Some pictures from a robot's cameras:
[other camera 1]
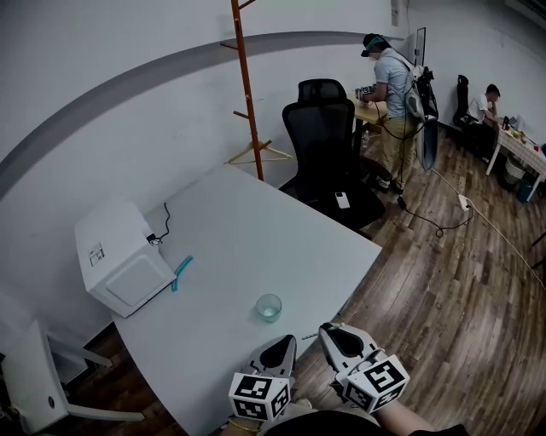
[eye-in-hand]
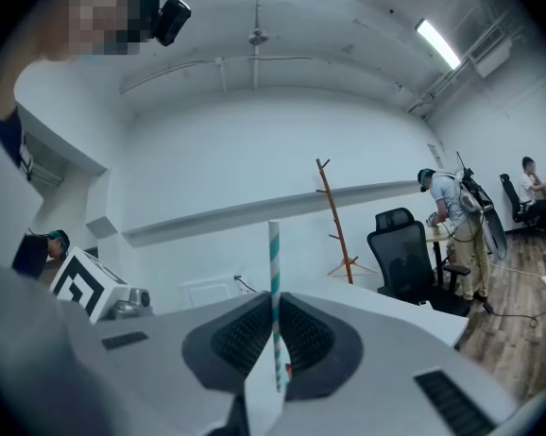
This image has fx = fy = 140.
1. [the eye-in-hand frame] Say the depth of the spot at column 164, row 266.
1.07 metres
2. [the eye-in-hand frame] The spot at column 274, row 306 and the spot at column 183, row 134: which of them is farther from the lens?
the spot at column 183, row 134
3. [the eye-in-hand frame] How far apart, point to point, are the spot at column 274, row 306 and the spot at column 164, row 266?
1.44 metres
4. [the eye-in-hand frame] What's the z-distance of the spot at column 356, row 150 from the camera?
1.39 metres
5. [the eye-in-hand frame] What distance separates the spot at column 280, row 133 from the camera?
1.32 metres
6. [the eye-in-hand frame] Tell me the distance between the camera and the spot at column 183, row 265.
1.10 metres
